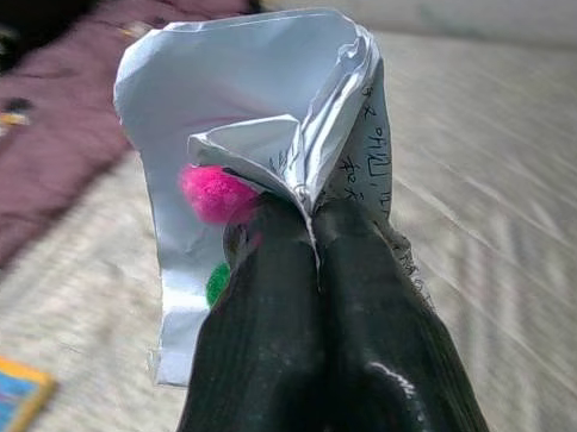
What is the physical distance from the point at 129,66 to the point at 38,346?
488 mm

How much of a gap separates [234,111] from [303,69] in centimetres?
1.8

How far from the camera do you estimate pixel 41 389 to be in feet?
1.50

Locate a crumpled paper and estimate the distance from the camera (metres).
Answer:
(244, 118), 0.108 metres

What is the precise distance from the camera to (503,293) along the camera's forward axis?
57.4 centimetres

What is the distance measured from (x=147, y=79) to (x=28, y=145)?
2.516 feet

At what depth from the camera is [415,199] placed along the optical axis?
0.71 metres

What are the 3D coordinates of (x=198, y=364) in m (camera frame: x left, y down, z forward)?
(0.012, 0.020, 0.065)

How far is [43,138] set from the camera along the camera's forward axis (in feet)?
2.55

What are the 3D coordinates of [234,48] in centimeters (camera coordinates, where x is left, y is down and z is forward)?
(1.2, -3.7, 10.4)

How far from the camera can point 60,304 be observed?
0.55 meters

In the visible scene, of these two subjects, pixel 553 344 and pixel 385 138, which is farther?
pixel 553 344

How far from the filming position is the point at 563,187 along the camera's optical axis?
74.4cm

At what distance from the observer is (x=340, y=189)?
0.11 metres

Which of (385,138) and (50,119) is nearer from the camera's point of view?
(385,138)

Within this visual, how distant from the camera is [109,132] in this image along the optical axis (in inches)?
31.15

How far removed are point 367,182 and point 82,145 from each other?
738 mm

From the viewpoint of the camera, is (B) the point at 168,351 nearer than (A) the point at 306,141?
No
